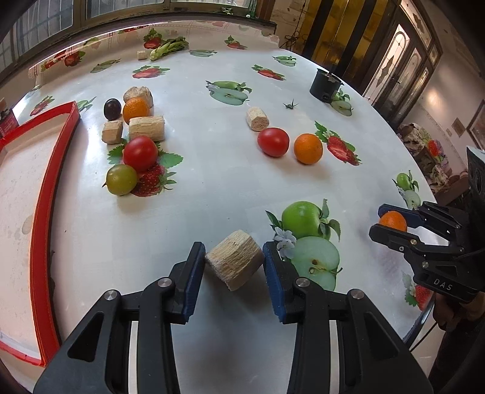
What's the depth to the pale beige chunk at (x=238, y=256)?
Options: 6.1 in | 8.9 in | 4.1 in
4.1 in
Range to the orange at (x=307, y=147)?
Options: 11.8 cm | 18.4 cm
18.4 cm
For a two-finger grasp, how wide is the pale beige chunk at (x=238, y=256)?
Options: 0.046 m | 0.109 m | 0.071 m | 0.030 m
0.030 m
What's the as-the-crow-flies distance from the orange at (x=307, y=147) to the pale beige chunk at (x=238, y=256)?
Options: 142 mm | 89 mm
142 mm
